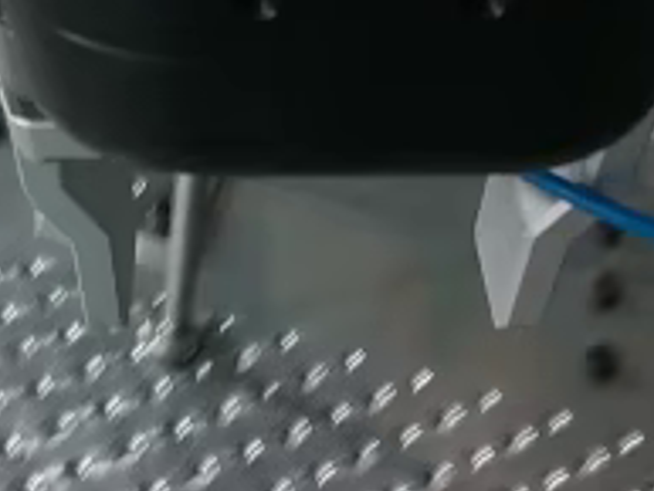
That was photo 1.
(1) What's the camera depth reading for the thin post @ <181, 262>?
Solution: 27.1 cm
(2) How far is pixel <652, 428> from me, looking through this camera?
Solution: 30.6 cm
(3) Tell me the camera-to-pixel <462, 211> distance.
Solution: 35.7 cm
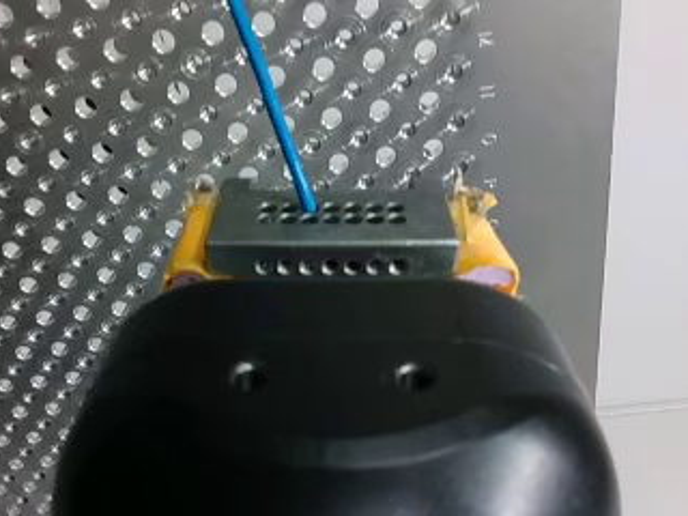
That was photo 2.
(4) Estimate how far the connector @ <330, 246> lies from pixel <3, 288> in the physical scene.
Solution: 25.5 cm
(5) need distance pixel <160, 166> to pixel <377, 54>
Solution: 10.4 cm
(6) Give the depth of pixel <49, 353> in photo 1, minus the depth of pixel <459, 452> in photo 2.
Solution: 21.7 cm
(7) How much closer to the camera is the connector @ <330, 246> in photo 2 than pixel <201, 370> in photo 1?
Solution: 17.1 cm
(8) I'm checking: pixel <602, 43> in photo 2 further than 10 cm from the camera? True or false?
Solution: true
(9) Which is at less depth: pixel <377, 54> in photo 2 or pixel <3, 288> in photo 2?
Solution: pixel <377, 54> in photo 2
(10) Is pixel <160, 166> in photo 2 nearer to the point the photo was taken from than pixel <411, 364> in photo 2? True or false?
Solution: false
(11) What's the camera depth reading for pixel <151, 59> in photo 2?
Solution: 25.5 cm
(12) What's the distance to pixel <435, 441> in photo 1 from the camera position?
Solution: 28.9 cm
